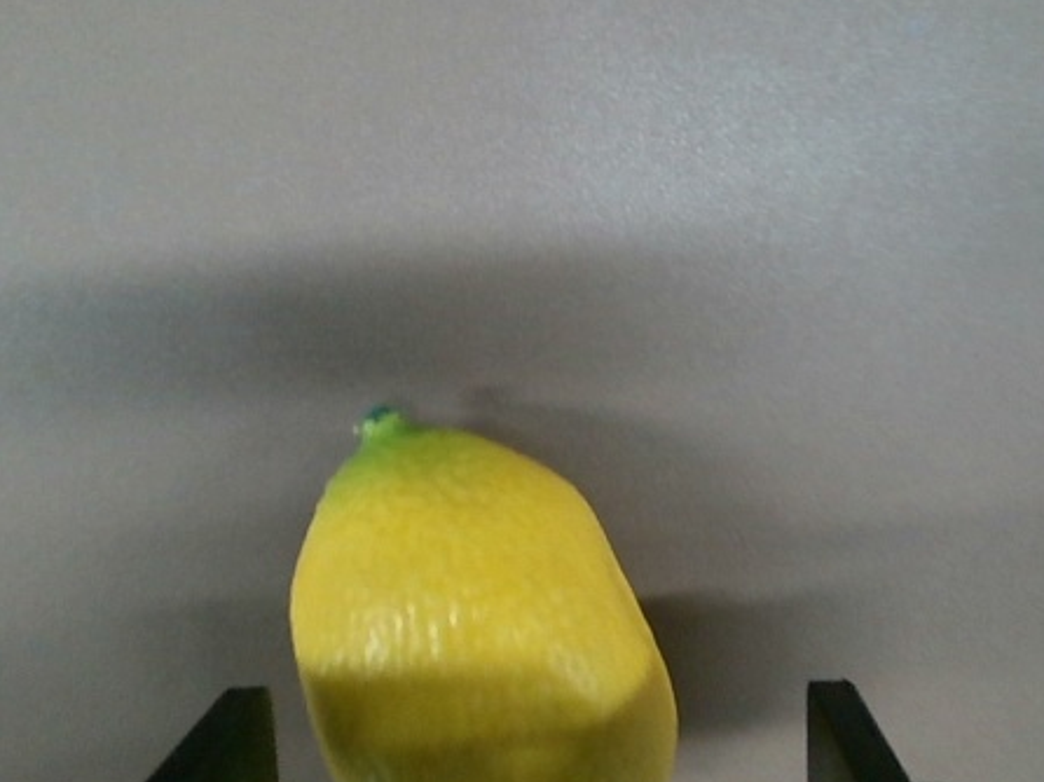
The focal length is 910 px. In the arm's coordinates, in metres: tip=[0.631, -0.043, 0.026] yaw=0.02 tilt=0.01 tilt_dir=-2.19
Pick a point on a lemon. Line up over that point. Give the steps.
Lemon: pixel (483, 659)
Where the gripper would land: (543, 696)
Error right in the picture ≈ -0.008 m
Error up in the picture ≈ 0.015 m
Picture right, in the arm's axes = (cos(yaw), sin(yaw)) = (cos(0.02), sin(0.02)) = (1.000, 0.020)
Picture up, in the arm's axes = (-sin(yaw), cos(yaw)) = (-0.020, 1.000)
Move = error right × picture right + error up × picture up = -0.008 × (1.000, 0.020) + 0.015 × (-0.020, 1.000) = (-0.008, 0.015) m
Target = tip + move = (0.631, -0.043) + (-0.008, 0.015) = (0.623, -0.028) m
Length of the move = √((-0.008)² + 0.015²) = 0.017 m
Already lined up (within 0.02 m)? 0.017 < 0.02, so yes
